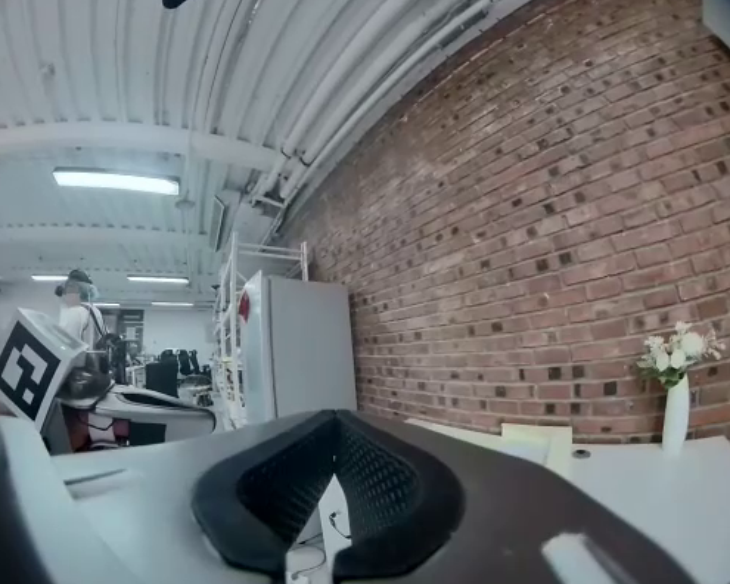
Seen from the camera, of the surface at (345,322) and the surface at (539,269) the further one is the surface at (345,322).
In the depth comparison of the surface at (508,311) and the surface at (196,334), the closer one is the surface at (508,311).
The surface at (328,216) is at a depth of 1.78 meters.
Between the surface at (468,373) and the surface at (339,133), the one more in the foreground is the surface at (468,373).
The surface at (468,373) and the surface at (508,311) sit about 0.29 meters from each other.
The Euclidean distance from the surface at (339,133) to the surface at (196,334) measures 4.98 meters.
